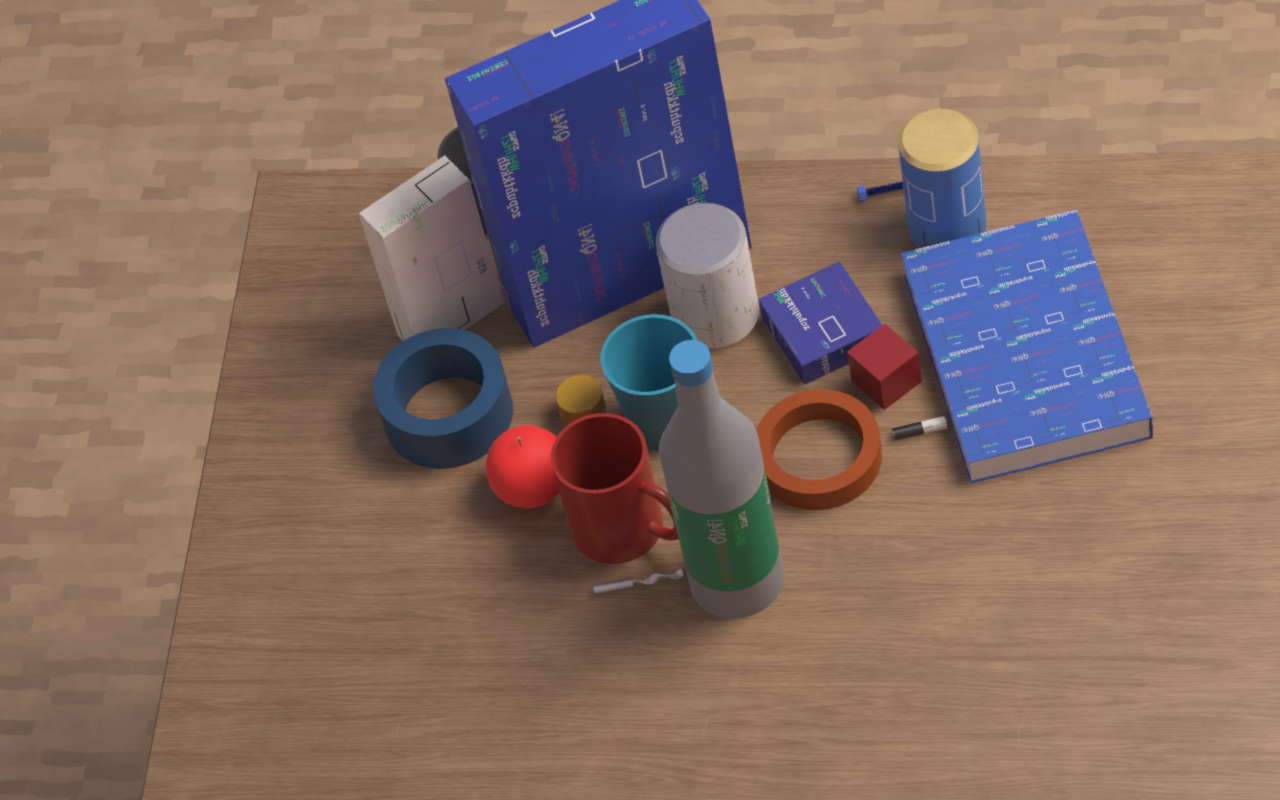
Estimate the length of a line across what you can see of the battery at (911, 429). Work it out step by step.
True size ≈ 4.5 cm
Opposite edges: (891, 434), (945, 422)
Apparent size = √((945 − 891)² + (434 − 422)²) = 55 px
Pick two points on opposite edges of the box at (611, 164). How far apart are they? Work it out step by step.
True size ≈ 21.4 cm
Opposite edges: (478, 201), (730, 131)
Apparent size = √((730 − 478)² + (201 − 131)²) = 262 px
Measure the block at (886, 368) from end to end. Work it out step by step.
True size ≈ 5.6 cm
Opposite edges: (864, 339), (905, 393)
Apparent size = √((905 − 864)² + (393 − 339)²) = 68 px
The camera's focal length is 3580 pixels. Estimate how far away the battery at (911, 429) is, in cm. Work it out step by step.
Distance from the camera = focal length × true size / apparent size = 3580 × 4.5 / 55 = 292.9 cm
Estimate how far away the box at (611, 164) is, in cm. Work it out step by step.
Distance from the camera = focal length × true size / apparent size = 3580 × 21.4 / 262 = 292.4 cm
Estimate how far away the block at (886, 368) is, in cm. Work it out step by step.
Distance from the camera = focal length × true size / apparent size = 3580 × 5.6 / 68 = 294.8 cm
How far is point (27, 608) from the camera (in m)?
3.860
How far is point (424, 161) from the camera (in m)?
4.150
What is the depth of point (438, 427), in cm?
292.2
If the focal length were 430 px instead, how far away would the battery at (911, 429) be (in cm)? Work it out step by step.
Distance from the camera = focal length × true size / apparent size = 430 × 4.5 / 55 = 35.2 cm
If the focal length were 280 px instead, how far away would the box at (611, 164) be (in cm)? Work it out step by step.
Distance from the camera = focal length × true size / apparent size = 280 × 21.4 / 262 = 22.9 cm
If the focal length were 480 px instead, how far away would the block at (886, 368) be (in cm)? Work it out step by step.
Distance from the camera = focal length × true size / apparent size = 480 × 5.6 / 68 = 39.5 cm
